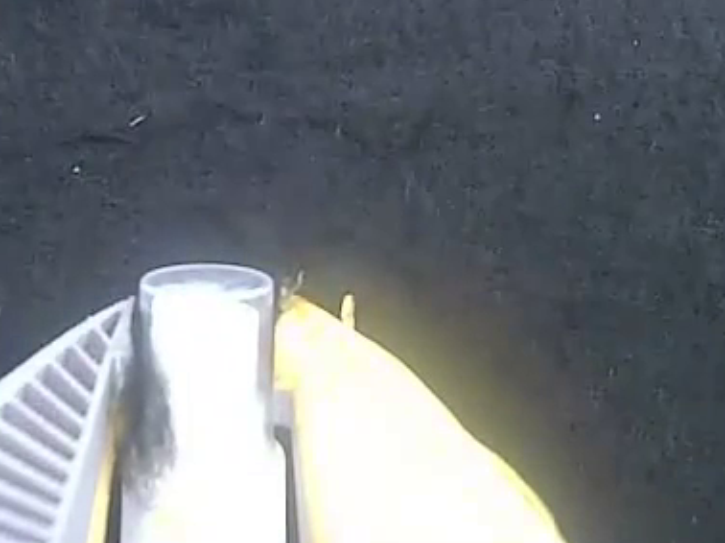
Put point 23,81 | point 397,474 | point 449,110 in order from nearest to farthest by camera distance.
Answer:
1. point 397,474
2. point 23,81
3. point 449,110

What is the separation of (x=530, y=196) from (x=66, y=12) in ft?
0.37

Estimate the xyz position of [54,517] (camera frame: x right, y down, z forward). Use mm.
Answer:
(-32, 26, 91)

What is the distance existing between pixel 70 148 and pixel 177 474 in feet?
0.24

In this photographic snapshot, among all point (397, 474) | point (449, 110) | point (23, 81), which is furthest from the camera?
point (449, 110)

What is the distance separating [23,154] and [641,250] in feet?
0.49

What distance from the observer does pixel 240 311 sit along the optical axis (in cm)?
12.4

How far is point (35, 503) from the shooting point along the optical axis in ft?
0.30

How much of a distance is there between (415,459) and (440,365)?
91 millimetres

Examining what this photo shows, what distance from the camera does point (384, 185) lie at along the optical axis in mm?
191

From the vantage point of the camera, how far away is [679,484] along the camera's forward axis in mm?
218

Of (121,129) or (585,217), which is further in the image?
(585,217)

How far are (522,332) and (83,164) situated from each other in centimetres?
10.4

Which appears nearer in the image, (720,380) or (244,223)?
(244,223)

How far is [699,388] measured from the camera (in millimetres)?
226

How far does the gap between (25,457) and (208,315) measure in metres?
0.03

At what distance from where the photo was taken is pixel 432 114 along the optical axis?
0.657 ft

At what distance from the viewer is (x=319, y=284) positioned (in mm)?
181

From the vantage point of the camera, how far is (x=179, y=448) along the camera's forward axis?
0.403 ft

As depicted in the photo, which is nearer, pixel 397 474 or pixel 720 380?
pixel 397 474

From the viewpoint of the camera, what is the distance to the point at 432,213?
19.7cm

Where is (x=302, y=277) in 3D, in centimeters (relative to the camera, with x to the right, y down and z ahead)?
(-1.2, 0.1, 18.0)

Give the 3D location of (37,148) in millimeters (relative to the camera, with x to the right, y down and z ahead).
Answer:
(-62, -23, 161)
